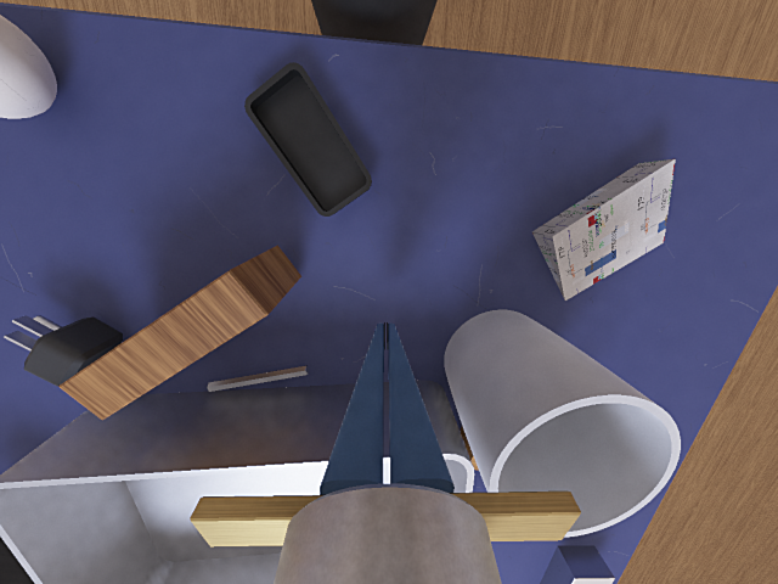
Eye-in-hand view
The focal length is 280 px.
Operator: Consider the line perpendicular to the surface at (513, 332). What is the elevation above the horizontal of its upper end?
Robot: 3 degrees
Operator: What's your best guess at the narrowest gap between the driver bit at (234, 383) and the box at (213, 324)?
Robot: 27mm
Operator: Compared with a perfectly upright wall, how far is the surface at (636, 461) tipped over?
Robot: 0 degrees
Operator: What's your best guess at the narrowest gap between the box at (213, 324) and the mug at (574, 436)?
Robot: 111mm
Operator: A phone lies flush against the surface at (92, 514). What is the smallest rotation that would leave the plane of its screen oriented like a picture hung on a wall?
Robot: 0 degrees
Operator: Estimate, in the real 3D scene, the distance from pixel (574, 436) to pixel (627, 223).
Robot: 135mm
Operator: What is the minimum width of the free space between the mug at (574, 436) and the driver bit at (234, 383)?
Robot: 101mm
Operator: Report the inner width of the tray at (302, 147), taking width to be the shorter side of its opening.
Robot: 31mm
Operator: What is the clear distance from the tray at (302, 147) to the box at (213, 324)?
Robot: 35mm
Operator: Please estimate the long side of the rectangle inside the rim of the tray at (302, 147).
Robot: 63mm
